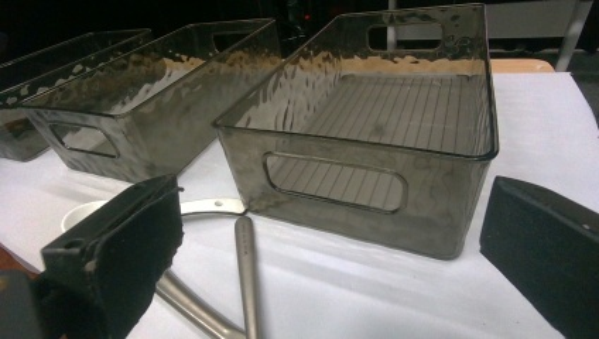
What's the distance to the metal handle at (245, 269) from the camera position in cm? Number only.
19.0
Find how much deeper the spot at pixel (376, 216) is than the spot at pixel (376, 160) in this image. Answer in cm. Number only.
2.6
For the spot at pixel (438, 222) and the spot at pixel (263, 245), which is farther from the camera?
spot at pixel (263, 245)
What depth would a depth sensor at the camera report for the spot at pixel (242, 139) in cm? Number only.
18.3
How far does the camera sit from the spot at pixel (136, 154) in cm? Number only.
25.2
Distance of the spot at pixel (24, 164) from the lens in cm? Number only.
35.6
